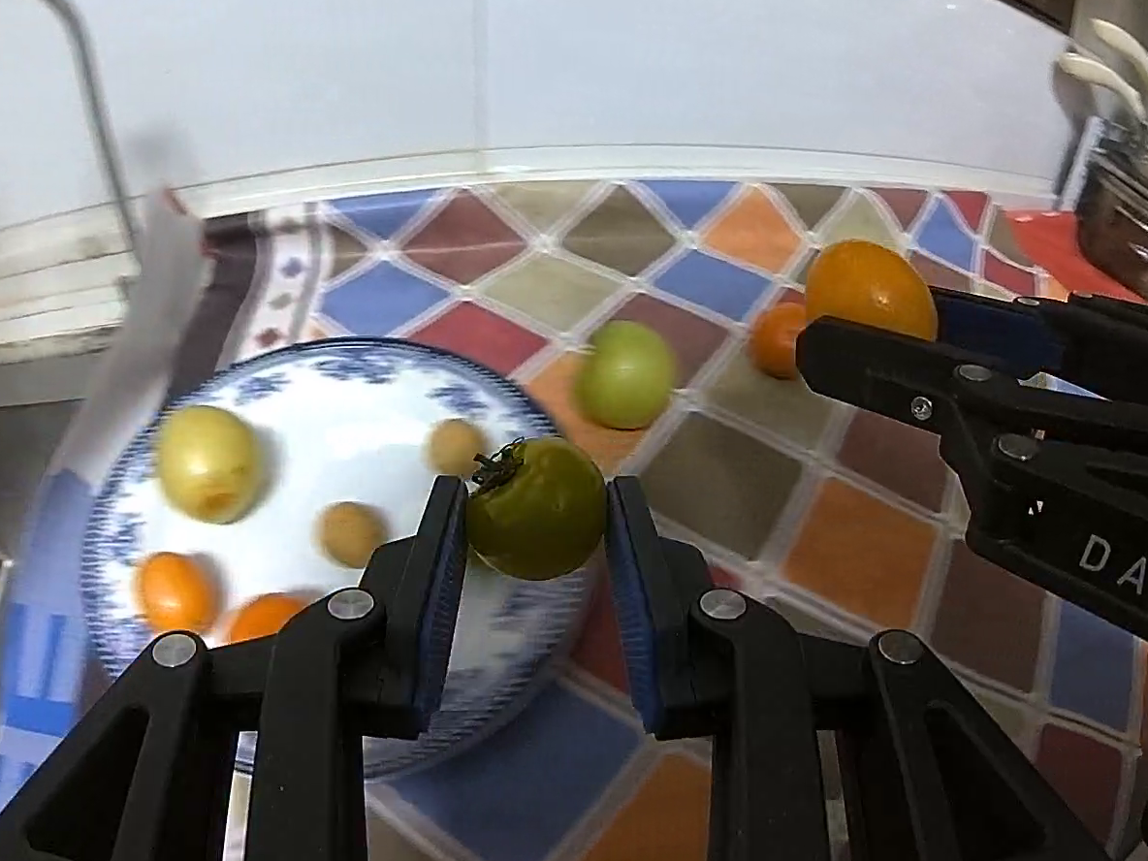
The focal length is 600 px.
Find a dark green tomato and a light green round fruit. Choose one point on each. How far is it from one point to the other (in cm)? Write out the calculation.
Dark green tomato: at (536, 508), depth ≈ 10.6 cm
Light green round fruit: at (625, 374), depth ≈ 25.8 cm
Difference across the image ≈ 4.3 cm
Depth difference = 25.8 - 10.6 = 15.2 cm
Total distance = √(difference across the image² + depth difference²) = √(4.3² + 15.2²) = 15.8 cm
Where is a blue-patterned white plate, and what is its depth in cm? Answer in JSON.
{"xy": [339, 362], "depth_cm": 29.7}
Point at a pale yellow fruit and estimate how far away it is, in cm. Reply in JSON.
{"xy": [213, 463], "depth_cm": 20.5}
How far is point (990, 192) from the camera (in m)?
0.496
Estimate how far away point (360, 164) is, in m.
0.389
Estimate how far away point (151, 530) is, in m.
0.211
